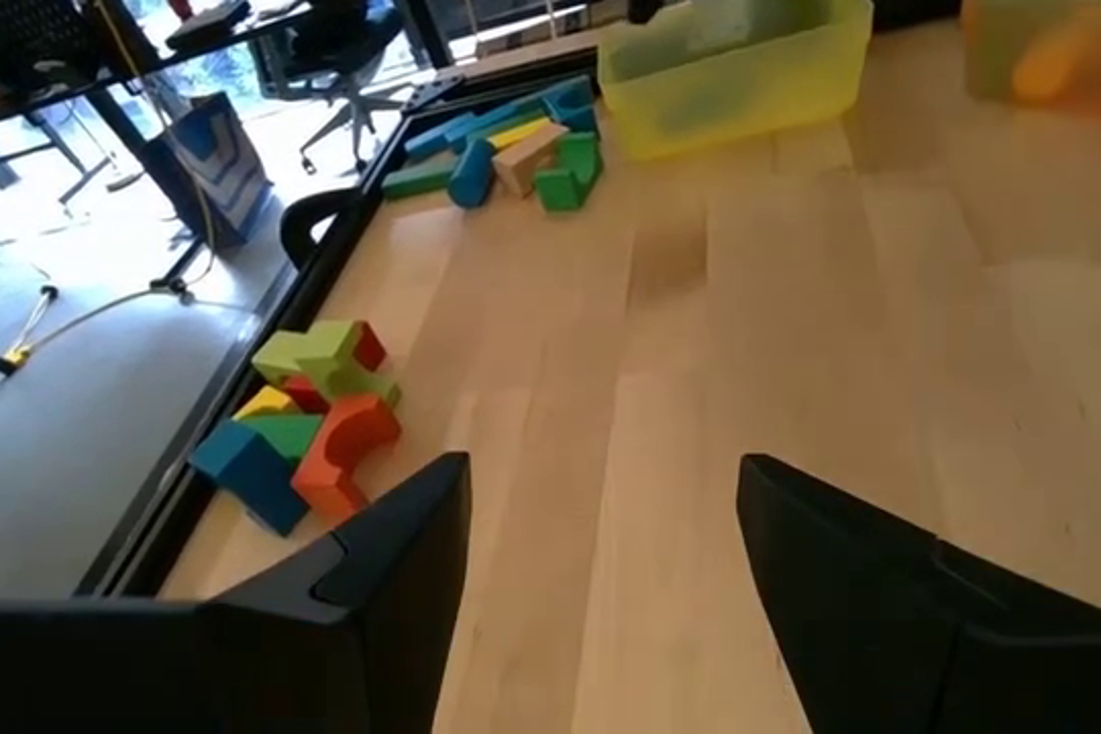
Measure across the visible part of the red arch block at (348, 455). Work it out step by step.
Actual span ≈ 6.8 cm
Endpoints: (318, 510), (380, 398)
Apparent span = √((380 − 318)² + (510 − 398)²) = 128 px
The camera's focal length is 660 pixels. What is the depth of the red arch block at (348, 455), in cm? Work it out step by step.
Distance = focal length × actual span ÷ apparent span = 660 × 6.8 ÷ 128 = 35.1 cm
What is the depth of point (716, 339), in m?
0.357
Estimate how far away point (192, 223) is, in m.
2.744
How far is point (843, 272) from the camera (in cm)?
36.2
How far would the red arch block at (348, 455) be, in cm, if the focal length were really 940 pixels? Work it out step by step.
Distance = focal length × actual span ÷ apparent span = 940 × 6.8 ÷ 128 = 49.9 cm
